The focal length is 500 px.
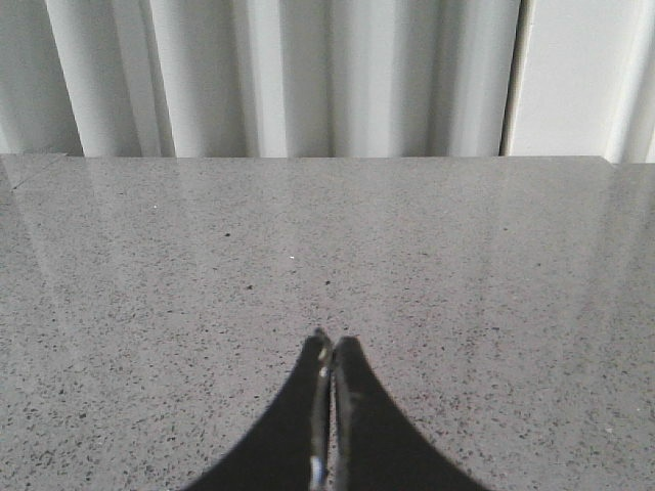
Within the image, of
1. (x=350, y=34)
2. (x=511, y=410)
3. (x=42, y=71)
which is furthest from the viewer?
(x=42, y=71)

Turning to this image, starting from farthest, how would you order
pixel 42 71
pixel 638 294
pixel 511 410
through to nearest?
1. pixel 42 71
2. pixel 638 294
3. pixel 511 410

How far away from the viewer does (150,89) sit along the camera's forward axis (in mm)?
635

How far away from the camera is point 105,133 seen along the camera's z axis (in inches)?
25.87

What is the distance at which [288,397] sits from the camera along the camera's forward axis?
3.36 inches

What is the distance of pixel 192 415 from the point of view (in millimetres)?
274

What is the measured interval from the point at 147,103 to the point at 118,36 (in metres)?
0.083

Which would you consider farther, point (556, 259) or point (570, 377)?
point (556, 259)

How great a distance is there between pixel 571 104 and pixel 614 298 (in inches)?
12.20

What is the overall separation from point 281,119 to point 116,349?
1.245 feet

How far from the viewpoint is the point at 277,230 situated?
0.462 m

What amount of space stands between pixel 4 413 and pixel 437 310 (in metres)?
0.269

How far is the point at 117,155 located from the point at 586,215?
22.33 inches

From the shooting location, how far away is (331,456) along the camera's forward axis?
0.305 ft

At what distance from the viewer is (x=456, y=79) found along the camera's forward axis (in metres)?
0.598

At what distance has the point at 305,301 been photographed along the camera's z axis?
364mm

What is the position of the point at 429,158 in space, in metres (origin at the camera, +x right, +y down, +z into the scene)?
(0.122, -0.096, 0.626)

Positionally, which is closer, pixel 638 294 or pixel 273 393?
pixel 273 393

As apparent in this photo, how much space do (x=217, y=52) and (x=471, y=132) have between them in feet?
1.061

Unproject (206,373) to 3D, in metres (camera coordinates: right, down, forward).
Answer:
(-0.075, 0.083, 0.301)

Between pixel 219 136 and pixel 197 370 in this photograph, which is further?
pixel 219 136

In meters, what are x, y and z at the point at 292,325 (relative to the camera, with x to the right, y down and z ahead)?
(-0.026, 0.062, 0.340)

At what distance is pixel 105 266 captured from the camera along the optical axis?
1.354ft
